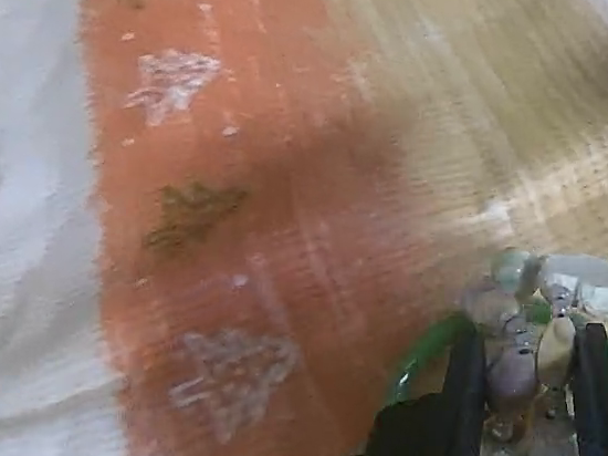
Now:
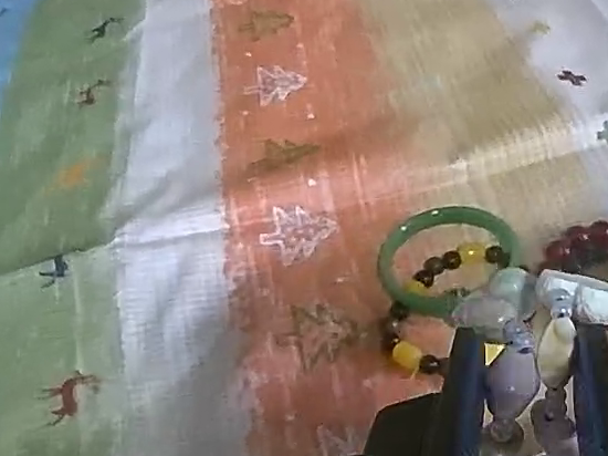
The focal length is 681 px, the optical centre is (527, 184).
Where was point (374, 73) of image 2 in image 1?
[325, 38]
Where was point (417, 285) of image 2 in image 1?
out of view
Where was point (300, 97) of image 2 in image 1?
[210, 100]
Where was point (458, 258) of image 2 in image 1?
hidden
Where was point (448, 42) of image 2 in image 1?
out of view
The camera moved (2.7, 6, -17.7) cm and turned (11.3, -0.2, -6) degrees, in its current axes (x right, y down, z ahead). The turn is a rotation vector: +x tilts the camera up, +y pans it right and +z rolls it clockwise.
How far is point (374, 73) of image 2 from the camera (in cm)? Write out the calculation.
In image 1: (325, 38)
Lens distortion: too large to triangulate
Depth by eye ≈ 44.4 cm
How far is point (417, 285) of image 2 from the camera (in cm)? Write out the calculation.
In image 1: out of view, so can't triangulate
Depth by eye ≈ 33.8 cm
